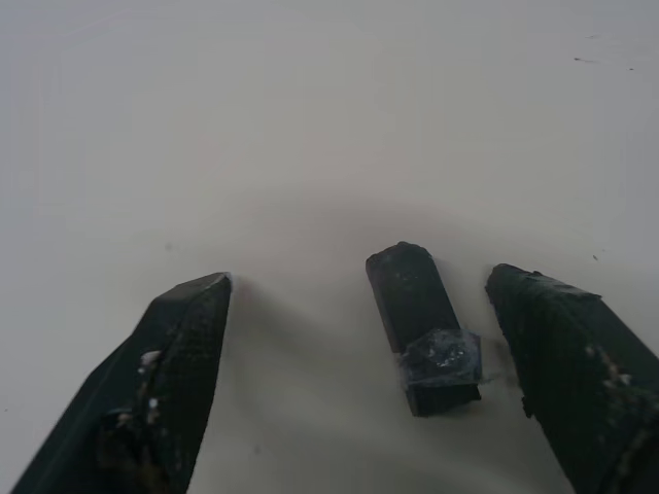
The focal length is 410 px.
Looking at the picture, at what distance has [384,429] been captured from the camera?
0.09m

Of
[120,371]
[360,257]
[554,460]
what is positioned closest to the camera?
[120,371]

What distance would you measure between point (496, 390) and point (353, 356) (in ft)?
0.11

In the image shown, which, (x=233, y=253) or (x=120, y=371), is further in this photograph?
(x=233, y=253)

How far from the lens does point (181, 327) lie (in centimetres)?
7.0

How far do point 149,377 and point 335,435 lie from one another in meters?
0.05

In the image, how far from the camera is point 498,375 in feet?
0.32

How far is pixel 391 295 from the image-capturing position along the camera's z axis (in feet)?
0.32

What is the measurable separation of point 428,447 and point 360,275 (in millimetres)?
44

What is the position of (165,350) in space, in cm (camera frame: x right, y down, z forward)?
(-2.6, 1.6, 6.5)

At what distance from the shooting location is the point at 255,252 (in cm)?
11.2

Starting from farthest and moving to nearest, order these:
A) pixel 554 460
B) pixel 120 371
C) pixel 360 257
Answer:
pixel 360 257, pixel 554 460, pixel 120 371

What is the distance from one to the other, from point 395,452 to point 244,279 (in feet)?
0.19

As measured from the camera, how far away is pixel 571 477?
71mm

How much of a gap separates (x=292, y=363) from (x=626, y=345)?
69mm

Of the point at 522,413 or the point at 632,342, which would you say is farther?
the point at 522,413

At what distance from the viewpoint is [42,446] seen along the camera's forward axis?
0.06 meters

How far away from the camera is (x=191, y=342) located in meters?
0.07

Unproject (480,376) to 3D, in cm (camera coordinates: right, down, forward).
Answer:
(3.2, 2.7, 8.6)

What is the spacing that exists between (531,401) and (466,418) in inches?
0.62

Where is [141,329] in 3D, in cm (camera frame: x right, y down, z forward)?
(-3.2, 1.4, 6.9)

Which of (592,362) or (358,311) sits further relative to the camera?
(358,311)

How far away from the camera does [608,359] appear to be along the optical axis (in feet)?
0.20
